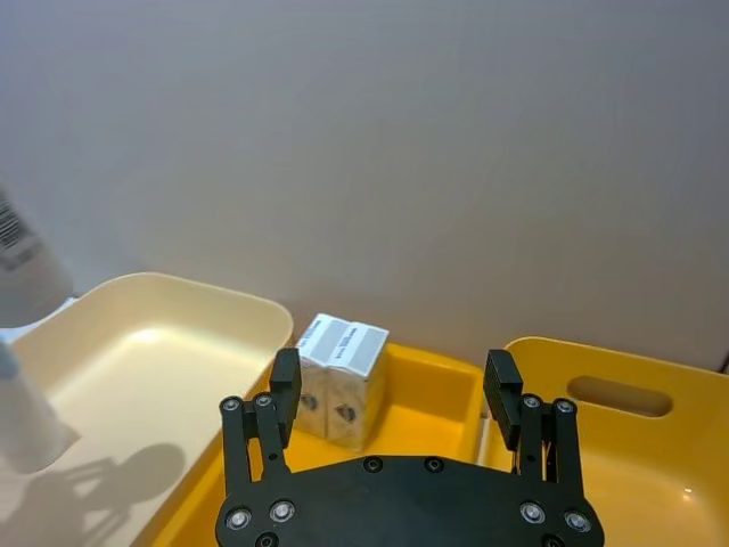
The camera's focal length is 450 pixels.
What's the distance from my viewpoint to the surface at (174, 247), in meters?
Roughly 0.498 m from the viewpoint.

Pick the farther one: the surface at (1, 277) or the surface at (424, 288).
That's the surface at (424, 288).

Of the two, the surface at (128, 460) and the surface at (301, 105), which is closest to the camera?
Looks like the surface at (301, 105).

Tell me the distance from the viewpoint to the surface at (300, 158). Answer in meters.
The camera is 0.379 m from the surface at (300, 158).

